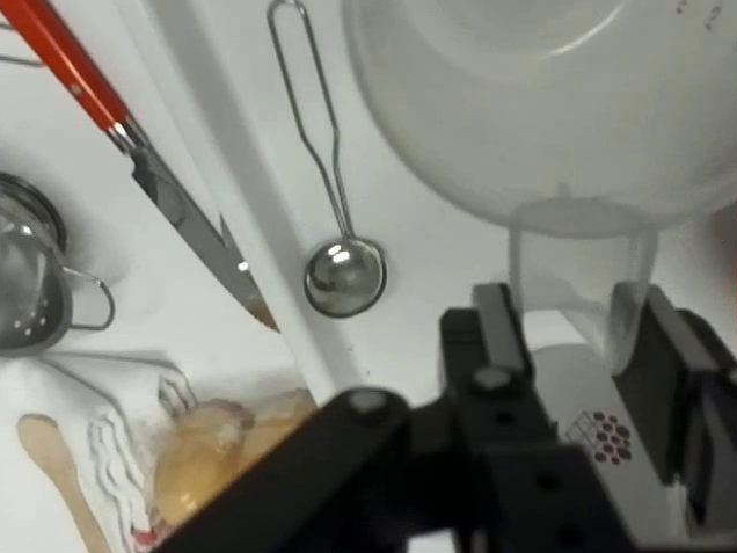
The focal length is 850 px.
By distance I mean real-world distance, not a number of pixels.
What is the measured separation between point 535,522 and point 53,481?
17.38 inches

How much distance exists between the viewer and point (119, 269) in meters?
0.41

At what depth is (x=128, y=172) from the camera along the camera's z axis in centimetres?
37.9

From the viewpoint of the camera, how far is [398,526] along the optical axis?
12.2cm

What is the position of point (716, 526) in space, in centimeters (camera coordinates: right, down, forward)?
(4.7, 3.4, 11.4)

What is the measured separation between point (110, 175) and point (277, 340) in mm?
110

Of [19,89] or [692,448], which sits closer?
[692,448]

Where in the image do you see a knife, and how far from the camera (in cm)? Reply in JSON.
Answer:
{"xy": [46, 28], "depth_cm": 33.7}

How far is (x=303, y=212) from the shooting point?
1.206 feet

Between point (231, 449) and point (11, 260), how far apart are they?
13.5cm

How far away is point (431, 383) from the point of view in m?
0.41

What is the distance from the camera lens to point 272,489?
105mm

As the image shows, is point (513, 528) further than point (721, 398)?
No

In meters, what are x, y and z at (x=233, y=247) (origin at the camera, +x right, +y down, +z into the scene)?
(-0.061, -0.013, 0.389)

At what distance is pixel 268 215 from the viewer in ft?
1.17

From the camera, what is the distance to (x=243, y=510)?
10.1 centimetres

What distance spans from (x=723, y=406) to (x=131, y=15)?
0.25 metres
